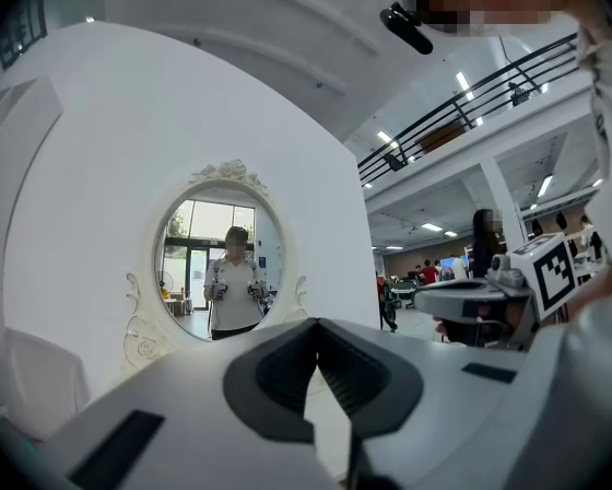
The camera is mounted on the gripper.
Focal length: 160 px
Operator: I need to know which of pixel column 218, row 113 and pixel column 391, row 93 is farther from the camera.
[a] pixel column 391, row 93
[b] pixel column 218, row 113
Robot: a
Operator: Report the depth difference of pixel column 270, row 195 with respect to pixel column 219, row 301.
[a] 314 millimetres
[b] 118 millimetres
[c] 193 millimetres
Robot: b
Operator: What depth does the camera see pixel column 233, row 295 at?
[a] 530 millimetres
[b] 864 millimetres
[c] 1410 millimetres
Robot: a
